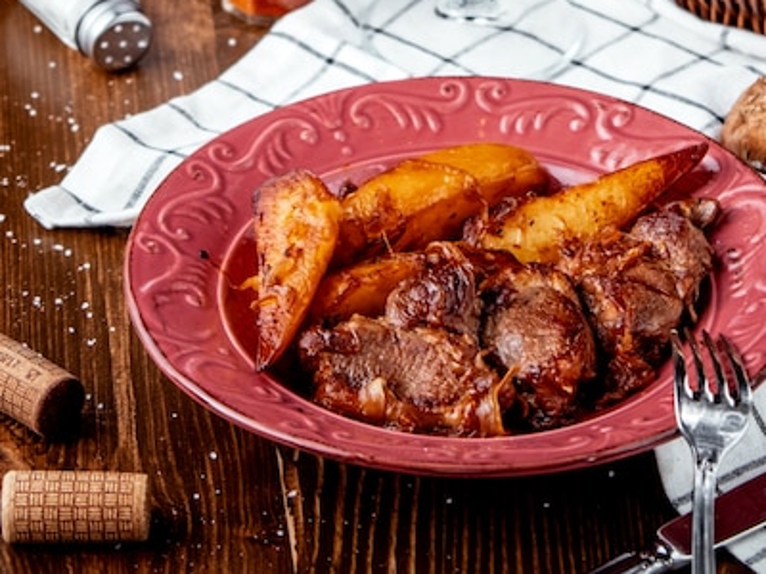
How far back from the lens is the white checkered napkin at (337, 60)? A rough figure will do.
110 centimetres

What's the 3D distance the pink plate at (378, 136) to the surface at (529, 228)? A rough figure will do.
9 centimetres

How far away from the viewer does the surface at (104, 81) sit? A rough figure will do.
109 centimetres

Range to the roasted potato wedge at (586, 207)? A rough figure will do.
93 centimetres

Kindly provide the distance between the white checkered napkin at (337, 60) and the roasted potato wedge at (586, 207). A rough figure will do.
20 centimetres

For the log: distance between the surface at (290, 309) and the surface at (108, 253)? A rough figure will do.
14 centimetres

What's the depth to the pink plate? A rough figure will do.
100 centimetres

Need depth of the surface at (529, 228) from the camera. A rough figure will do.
93 centimetres

